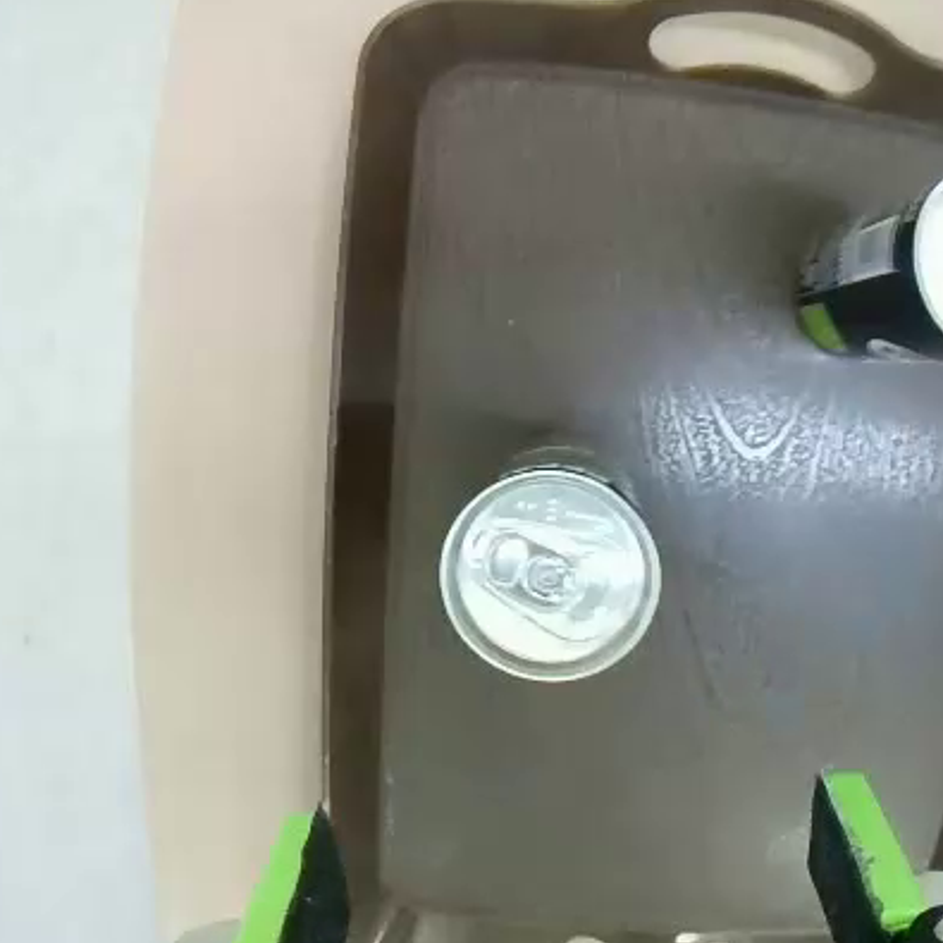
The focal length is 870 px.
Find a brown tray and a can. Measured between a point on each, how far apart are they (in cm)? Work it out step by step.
Brown tray: at (581, 223), depth ~ 30.2 cm
Can: at (550, 557), depth ~ 20.8 cm
Offset across the image ~ 12.2 cm
Depth offset = 30.2 - 20.8 = 9.4 cm
Total distance = sqrt(offset across the image**2 + depth offset**2) = sqrt(12.2**2 + 9.4**2) = 15.4 cm
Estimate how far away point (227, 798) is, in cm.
36.4
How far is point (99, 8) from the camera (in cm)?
28.7
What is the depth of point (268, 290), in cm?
31.3
